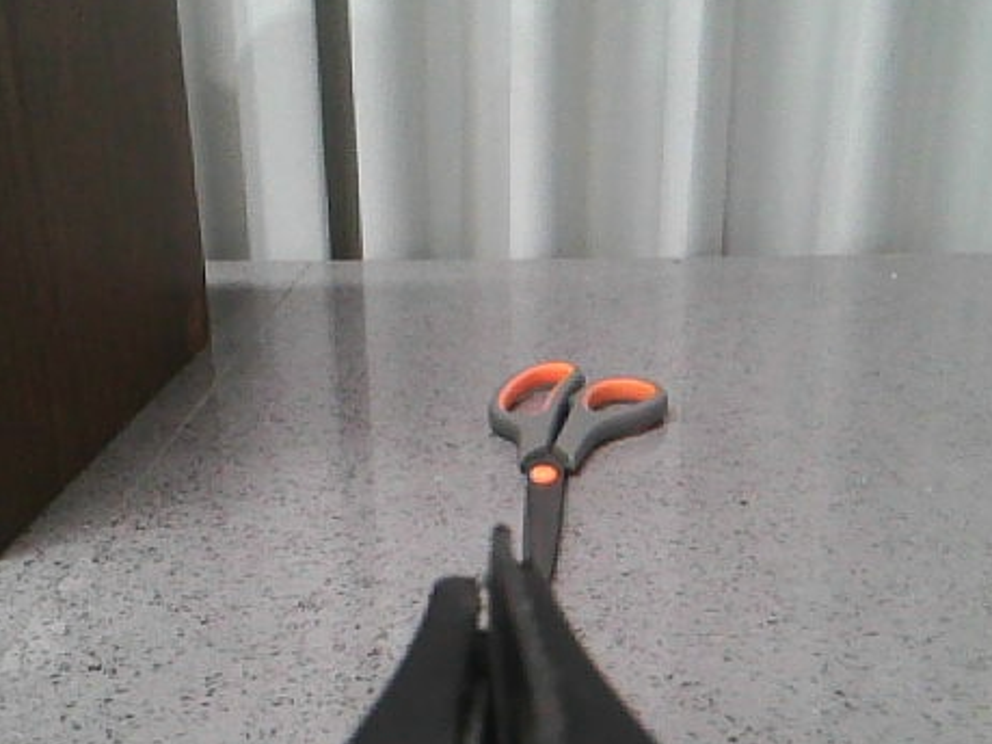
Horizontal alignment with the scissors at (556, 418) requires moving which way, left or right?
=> right
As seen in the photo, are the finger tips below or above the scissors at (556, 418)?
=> below
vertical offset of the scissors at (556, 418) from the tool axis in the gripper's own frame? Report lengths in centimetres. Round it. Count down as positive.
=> 11
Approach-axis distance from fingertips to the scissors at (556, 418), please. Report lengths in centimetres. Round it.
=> 33
